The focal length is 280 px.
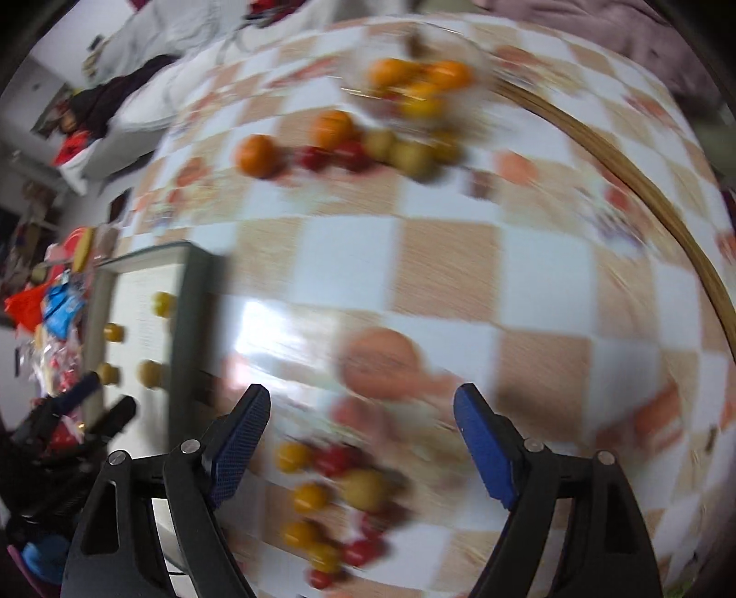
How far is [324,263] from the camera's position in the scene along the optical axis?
0.18 m

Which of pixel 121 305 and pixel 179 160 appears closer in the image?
pixel 121 305

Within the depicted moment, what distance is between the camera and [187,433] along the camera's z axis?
175 mm

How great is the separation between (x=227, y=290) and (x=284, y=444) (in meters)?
0.12

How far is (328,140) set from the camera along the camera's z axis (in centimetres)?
17.6

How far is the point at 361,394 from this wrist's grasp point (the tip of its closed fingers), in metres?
0.03

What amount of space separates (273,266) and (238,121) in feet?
0.69

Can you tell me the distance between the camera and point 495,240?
0.506ft

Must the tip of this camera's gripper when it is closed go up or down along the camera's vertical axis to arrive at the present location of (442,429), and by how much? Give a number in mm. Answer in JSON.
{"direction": "down", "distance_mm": 28}

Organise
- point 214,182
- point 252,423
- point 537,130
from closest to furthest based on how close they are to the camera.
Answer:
point 252,423, point 537,130, point 214,182

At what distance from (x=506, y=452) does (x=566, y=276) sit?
12.6 cm

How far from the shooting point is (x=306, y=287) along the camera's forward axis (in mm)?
182

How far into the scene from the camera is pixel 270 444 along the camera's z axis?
170mm

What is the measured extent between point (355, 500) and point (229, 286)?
0.565 feet

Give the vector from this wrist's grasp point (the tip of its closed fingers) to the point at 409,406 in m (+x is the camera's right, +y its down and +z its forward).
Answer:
(0.026, 0.016, 0.022)

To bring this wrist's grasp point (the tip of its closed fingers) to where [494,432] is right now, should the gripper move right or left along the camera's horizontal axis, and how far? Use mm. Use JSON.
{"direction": "right", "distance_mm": 42}

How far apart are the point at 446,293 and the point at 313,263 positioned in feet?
0.29

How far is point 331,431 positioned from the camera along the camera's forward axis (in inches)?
6.32

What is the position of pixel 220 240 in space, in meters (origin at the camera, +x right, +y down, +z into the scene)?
(-0.120, -0.062, 0.213)

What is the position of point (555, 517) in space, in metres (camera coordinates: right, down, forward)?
(0.123, 0.129, 0.111)

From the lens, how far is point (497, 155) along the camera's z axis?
16.2 cm

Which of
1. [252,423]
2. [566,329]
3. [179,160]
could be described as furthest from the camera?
[179,160]

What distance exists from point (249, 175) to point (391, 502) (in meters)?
0.26

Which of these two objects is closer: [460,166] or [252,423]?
[252,423]

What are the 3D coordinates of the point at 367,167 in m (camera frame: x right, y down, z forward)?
(0.005, -0.107, 0.187)

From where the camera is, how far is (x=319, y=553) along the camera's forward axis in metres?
0.13
